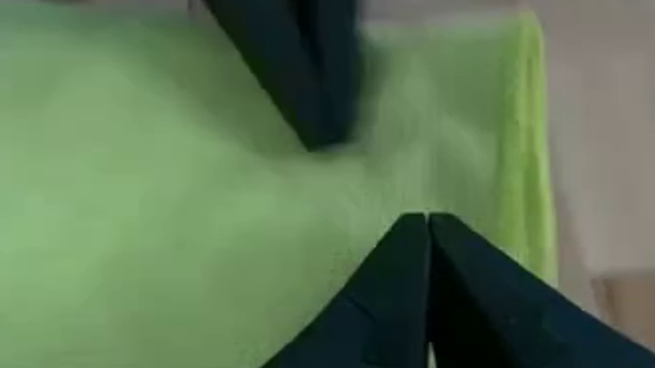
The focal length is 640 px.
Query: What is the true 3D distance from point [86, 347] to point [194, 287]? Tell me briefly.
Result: That's roughly 23 mm.
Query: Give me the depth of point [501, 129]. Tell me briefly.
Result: About 136 mm.
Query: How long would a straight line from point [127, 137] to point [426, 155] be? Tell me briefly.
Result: About 69 mm.
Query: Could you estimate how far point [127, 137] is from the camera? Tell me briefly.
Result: Somewhere near 151 mm.
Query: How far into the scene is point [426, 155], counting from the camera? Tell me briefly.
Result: I'd estimate 137 mm.
